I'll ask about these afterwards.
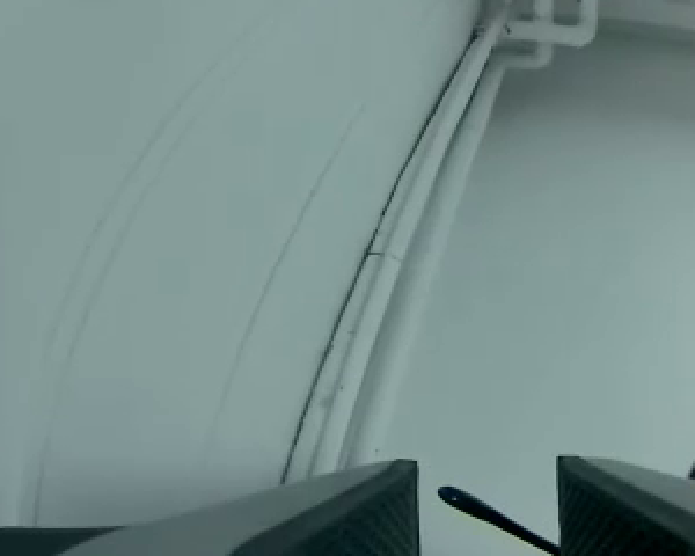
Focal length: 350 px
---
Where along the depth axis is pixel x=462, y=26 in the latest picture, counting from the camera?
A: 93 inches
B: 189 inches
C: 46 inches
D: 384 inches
C
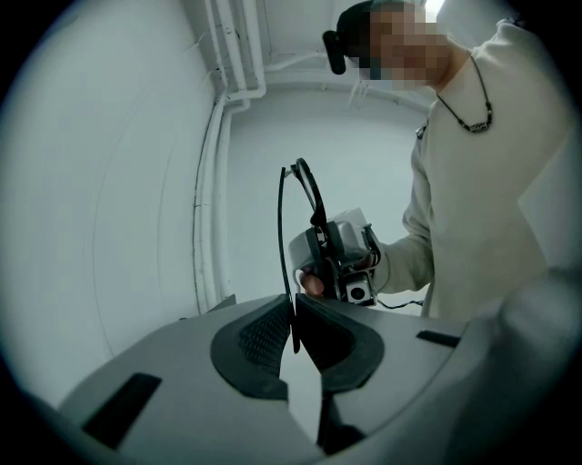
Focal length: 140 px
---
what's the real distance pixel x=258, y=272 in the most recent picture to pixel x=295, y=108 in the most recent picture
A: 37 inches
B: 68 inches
B
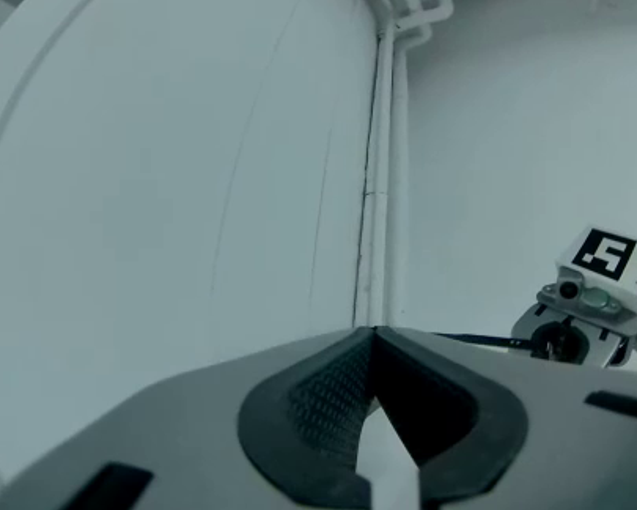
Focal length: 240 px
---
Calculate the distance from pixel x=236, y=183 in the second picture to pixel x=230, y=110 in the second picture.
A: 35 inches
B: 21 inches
A
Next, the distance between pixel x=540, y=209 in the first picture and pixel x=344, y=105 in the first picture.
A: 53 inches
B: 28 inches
B
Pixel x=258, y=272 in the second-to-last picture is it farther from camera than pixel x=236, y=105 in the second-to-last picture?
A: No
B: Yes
A
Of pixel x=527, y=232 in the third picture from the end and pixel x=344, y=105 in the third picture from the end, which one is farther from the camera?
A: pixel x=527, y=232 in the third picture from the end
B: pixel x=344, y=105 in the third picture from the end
A
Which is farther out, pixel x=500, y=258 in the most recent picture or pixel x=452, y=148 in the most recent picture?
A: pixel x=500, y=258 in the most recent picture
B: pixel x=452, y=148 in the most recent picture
B
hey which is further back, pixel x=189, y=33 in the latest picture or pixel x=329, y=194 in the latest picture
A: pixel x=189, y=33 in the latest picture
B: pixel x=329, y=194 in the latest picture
B
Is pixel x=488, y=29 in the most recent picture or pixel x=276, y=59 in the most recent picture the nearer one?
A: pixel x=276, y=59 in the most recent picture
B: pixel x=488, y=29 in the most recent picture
A
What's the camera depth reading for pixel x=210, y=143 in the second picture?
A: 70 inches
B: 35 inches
B
